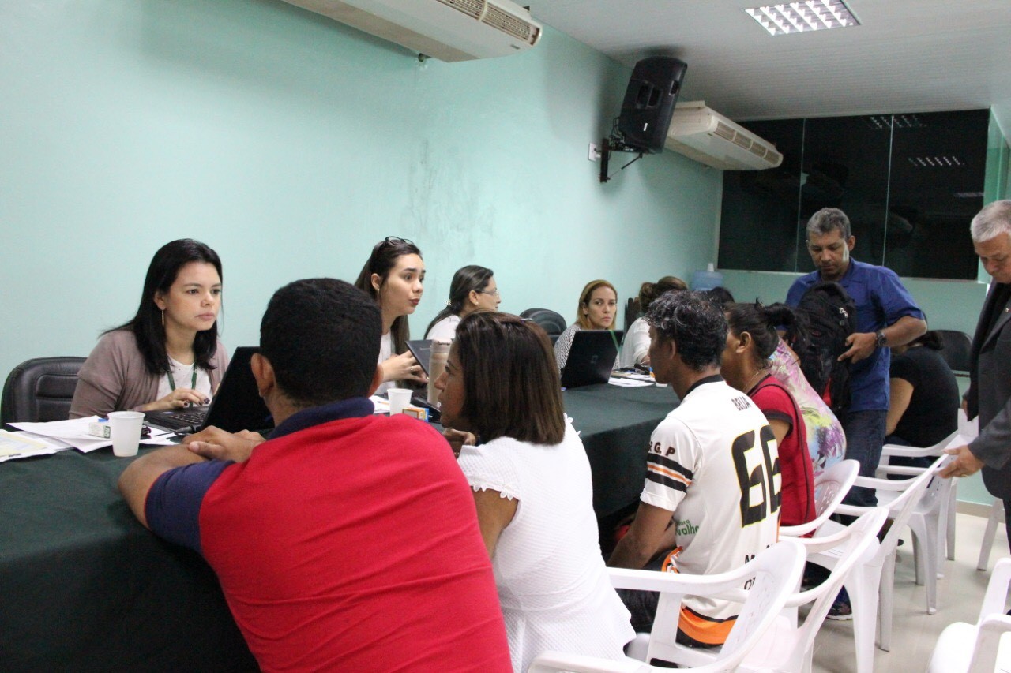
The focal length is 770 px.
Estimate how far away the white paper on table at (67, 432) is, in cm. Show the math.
Edges: (9, 425), (98, 418)
Real size ≈ 18.2 cm
Size in pixels = √((98 - 9)² + (425 - 418)²) = 89 px
Depth = focal length · real size / size in pixels = 770 · 18.2 / 89 = 157.5 cm
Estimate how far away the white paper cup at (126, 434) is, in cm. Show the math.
Edges: (125, 410), (125, 457)
Real size ≈ 8.8 cm
Size in pixels = 457 - 410 = 47 px
Depth = focal length · real size / size in pixels = 770 · 8.8 / 47 = 144.2 cm
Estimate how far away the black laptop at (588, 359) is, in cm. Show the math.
Edges: (562, 385), (622, 332)
Real size ≈ 33.1 cm
Size in pixels = √((622 - 562)² + (385 - 332)²) = 80 px
Depth = focal length · real size / size in pixels = 770 · 33.1 / 80 = 318.6 cm
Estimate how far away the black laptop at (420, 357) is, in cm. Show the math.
Edges: (428, 339), (428, 376)
Real size ≈ 11.3 cm
Size in pixels = 376 - 339 = 37 px
Depth = focal length · real size / size in pixels = 770 · 11.3 / 37 = 235.2 cm
